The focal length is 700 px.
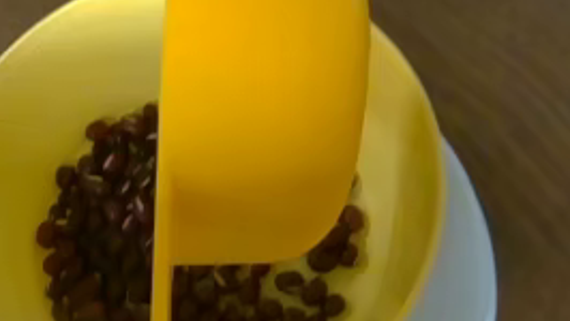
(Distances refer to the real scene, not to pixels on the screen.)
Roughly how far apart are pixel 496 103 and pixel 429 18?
4.3 cm

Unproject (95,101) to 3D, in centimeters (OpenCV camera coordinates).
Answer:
(-5.6, -1.7, 20.0)

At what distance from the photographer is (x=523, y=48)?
0.268 meters

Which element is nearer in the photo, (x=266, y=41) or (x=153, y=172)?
(x=266, y=41)

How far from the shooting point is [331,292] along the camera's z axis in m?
0.185

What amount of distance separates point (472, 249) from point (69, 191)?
0.369ft

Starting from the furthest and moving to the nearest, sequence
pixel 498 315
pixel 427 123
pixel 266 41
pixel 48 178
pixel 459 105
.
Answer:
pixel 459 105 → pixel 498 315 → pixel 48 178 → pixel 427 123 → pixel 266 41

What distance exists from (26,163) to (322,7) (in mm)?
109

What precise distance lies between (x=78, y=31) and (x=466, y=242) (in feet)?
0.392

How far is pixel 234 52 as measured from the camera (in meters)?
0.108

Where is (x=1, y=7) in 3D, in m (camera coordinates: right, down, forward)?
(-0.125, -0.068, 0.292)

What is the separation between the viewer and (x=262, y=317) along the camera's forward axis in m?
0.185

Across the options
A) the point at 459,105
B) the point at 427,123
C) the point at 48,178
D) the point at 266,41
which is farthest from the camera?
the point at 459,105

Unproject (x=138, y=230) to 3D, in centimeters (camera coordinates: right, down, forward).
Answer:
(-4.2, 2.0, 19.4)

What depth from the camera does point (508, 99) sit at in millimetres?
259

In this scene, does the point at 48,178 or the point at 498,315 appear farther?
the point at 498,315

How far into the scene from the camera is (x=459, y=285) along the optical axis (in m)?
0.192

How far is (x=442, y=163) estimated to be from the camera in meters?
0.153

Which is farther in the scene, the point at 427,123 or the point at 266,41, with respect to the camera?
the point at 427,123

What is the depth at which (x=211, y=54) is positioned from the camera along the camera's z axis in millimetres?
107

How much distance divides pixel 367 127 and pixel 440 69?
9.7cm

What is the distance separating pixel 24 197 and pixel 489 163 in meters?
0.154

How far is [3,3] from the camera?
11.53 inches
